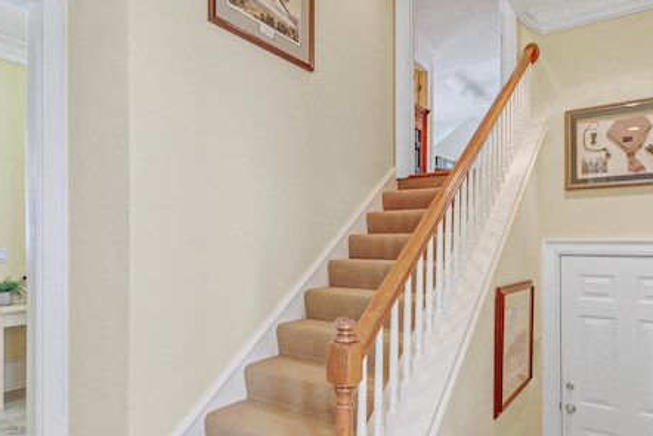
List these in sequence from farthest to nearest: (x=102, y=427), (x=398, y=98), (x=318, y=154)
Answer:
(x=398, y=98), (x=318, y=154), (x=102, y=427)

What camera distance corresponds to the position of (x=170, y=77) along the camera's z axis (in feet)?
7.43

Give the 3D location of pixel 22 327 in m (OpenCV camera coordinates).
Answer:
(-2.57, 0.94, 3.83)

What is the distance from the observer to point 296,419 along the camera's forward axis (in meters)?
2.18

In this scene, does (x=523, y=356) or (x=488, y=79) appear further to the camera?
(x=488, y=79)

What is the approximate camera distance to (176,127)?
7.42ft

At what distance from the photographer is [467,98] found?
8172mm

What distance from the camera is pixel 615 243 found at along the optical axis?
9.66 ft

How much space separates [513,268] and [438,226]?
0.96 m

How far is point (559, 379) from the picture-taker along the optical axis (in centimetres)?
311

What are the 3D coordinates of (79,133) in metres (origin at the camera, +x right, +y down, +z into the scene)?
(-1.22, -0.41, 2.31)

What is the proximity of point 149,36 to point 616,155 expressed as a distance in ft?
9.42

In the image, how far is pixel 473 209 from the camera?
229 centimetres

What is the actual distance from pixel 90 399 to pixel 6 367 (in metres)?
2.20

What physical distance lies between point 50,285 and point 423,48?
5.39m

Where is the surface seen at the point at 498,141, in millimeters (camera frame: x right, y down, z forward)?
(1000, -437, 2648)

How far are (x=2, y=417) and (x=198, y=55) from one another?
2954 mm

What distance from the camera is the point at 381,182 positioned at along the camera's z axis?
12.9 ft

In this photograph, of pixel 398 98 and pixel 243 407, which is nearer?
pixel 243 407

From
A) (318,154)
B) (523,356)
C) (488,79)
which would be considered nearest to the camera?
(523,356)

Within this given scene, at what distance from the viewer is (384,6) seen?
4085mm

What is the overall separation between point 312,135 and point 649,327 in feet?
8.45

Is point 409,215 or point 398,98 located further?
point 398,98
